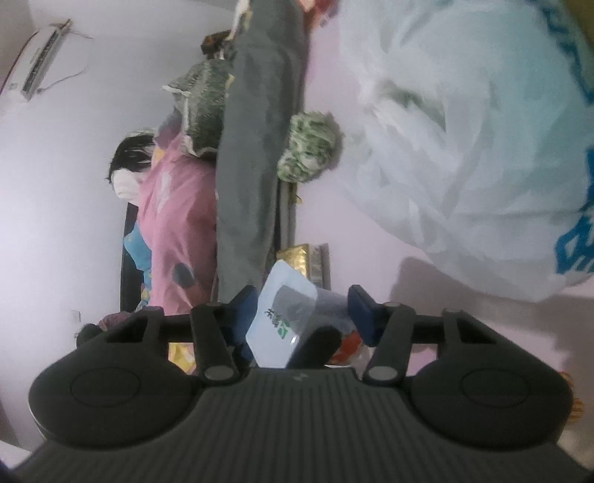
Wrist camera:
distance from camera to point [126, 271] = 80 inches
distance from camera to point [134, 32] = 78 inches
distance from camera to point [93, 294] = 76 inches
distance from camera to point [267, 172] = 14 inches
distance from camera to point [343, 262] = 11 inches
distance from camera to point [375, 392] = 2 inches
